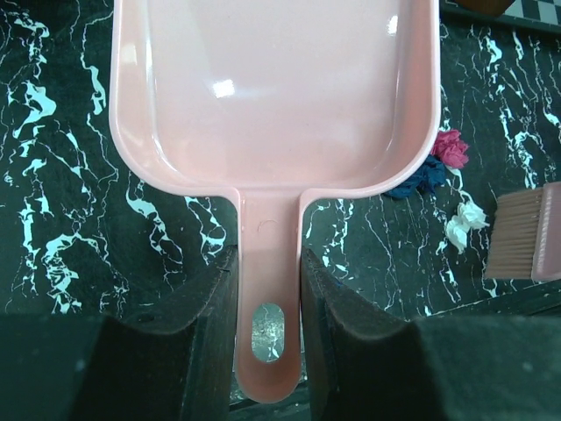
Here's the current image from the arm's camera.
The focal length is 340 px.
Which one is closer up, the spot at pixel (24,139) or the spot at pixel (129,360)?
(A) the spot at pixel (24,139) (B) the spot at pixel (129,360)
B
Which one is closer up, the spot at pixel (46,264) or the spot at pixel (514,54)?
(A) the spot at pixel (46,264) (B) the spot at pixel (514,54)
A
Which one is closer up, the spot at pixel (189,242) or the spot at pixel (500,55)?
(A) the spot at pixel (189,242) (B) the spot at pixel (500,55)
A
Give the depth of the spot at pixel (209,357) relative to the camera.
(A) 2.9 inches (B) 1.3 inches
A
How far would I have to move to get from the spot at pixel (209,357) to the spot at pixel (24,139) in a straight line?
(A) 13.6 inches (B) 29.8 inches
A
Kindly provide the distance between the spot at pixel (514,54) and the spot at pixel (500,55).
(A) 1.2 inches (B) 0.6 inches (C) 2.4 inches (D) 0.3 inches
A
